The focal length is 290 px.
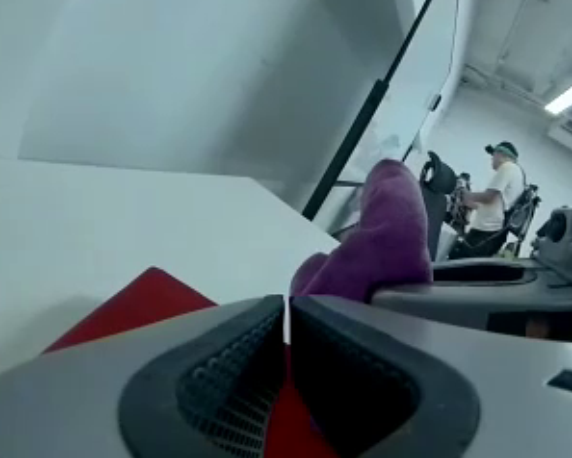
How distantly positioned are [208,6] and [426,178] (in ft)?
3.91

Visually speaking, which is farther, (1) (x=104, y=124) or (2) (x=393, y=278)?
(1) (x=104, y=124)

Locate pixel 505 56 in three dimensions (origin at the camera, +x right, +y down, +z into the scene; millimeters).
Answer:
(3126, -2218, 2997)

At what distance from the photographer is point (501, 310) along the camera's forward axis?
0.361 ft

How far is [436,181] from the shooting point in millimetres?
1213

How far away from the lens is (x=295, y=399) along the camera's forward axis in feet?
0.58

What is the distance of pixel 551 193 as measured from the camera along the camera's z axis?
12.212 ft

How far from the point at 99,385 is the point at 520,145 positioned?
5.48m

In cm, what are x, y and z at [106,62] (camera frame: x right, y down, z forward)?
(-31.8, -27.5, 40.0)

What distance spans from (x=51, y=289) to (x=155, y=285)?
9.0 centimetres

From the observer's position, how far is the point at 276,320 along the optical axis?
0.11 meters

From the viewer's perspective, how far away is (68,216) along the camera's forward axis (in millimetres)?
254

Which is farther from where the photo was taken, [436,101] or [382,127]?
[436,101]

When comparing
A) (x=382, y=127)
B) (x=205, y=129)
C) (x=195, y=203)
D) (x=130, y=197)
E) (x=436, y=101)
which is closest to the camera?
(x=130, y=197)

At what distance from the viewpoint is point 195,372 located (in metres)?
0.07

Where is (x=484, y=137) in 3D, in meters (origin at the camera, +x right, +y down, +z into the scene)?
(3.197, -1.315, 3.965)

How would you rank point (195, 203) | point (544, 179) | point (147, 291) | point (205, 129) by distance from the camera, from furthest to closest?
point (544, 179)
point (205, 129)
point (195, 203)
point (147, 291)

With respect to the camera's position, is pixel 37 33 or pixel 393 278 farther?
pixel 37 33

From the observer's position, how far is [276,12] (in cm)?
60.2

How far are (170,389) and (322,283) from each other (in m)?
0.10

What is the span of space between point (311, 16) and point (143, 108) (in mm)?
565

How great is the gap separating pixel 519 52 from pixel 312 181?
147.16 inches

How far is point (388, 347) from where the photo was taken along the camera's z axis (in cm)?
7.9
